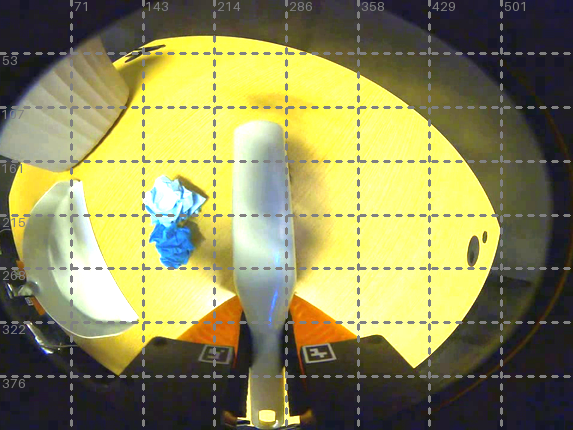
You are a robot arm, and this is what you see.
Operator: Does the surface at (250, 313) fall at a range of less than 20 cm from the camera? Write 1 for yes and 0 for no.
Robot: 1
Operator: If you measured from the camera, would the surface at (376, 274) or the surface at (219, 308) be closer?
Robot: the surface at (219, 308)
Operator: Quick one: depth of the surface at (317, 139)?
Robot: about 14.6 cm
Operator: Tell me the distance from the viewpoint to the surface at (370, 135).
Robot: about 15.4 cm
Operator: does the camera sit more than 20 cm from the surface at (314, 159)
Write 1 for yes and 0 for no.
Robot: 0
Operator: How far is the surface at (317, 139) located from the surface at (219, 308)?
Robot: about 16.0 cm
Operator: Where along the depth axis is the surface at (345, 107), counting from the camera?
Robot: about 15.3 cm
